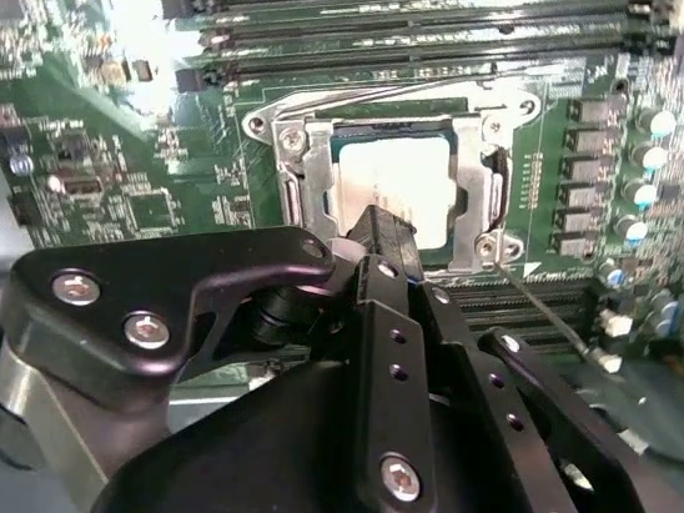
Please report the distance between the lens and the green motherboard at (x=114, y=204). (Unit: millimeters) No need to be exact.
Approx. 189 millimeters
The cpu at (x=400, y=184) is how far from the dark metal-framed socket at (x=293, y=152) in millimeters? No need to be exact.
Approx. 39 millimeters
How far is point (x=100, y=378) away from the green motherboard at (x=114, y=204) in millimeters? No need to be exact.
Approx. 141 millimeters
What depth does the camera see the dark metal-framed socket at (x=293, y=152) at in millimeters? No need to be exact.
Approx. 175 millimeters
